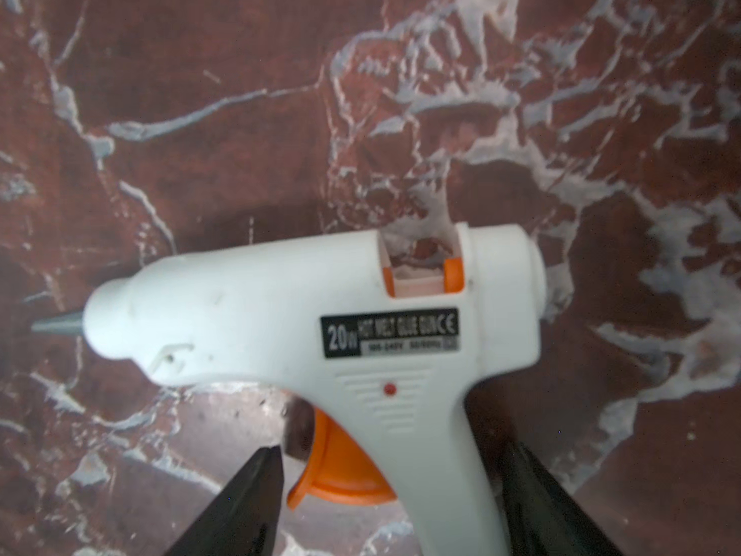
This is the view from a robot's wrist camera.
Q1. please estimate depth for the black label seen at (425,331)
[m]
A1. 0.070 m

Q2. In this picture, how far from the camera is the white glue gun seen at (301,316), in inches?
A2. 2.8 in

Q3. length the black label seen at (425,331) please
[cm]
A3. 2.9 cm

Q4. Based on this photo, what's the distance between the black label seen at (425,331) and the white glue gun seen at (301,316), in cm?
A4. 2.6 cm

